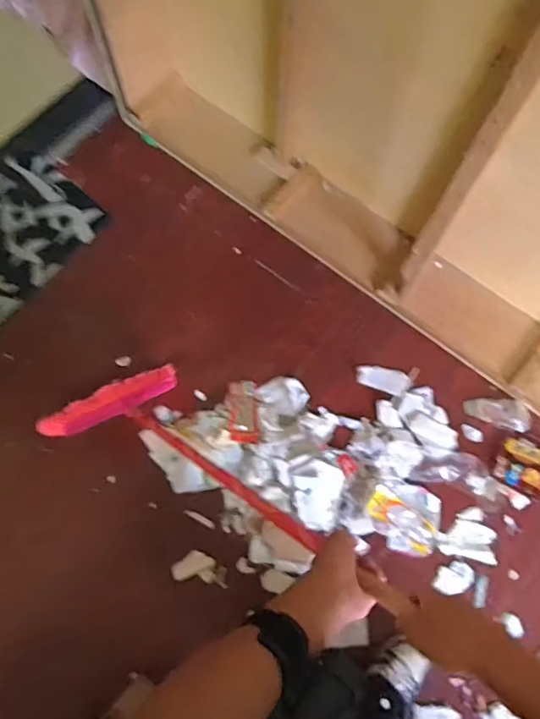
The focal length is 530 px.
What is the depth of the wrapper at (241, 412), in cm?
137.5
